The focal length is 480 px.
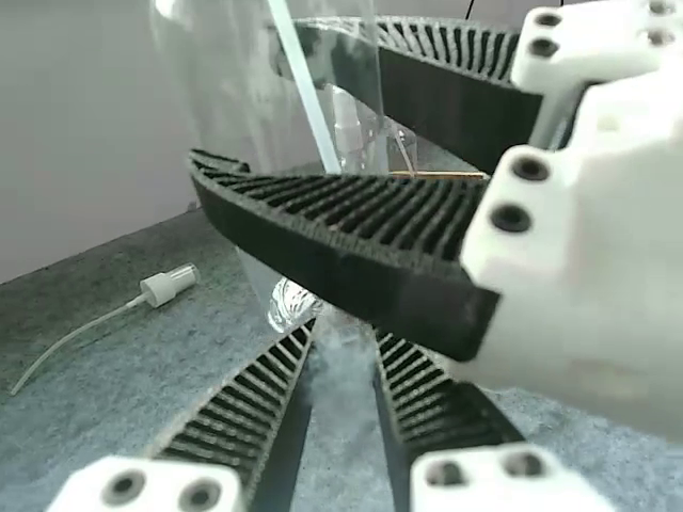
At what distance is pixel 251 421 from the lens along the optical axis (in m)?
0.095

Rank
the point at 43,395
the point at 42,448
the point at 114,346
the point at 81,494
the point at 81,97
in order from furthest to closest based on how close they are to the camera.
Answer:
1. the point at 81,97
2. the point at 114,346
3. the point at 43,395
4. the point at 42,448
5. the point at 81,494

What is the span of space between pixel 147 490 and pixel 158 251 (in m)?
0.403

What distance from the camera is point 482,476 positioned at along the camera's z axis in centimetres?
7.5

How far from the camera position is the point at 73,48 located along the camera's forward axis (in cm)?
39.6

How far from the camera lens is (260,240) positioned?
0.278 feet

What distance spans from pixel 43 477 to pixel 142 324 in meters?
0.124

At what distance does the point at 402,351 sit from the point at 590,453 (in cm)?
17.8

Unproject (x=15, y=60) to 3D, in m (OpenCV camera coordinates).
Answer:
(-0.254, -0.152, 0.373)

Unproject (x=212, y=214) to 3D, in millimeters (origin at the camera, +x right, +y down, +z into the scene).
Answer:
(-25, -8, 95)

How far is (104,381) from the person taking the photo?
1.008 feet

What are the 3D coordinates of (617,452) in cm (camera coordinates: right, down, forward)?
(13.4, 9.6, 23.4)

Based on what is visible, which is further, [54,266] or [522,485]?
[54,266]

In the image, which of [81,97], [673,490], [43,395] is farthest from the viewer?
[81,97]

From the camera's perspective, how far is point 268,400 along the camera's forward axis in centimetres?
10.0

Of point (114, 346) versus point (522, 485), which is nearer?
point (522, 485)

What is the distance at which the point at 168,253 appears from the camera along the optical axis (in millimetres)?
445

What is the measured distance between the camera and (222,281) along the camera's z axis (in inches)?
15.66

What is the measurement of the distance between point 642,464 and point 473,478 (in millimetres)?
206

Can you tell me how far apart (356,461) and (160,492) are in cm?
18.6

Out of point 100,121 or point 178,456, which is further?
point 100,121

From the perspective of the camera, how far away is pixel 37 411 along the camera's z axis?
0.290 meters
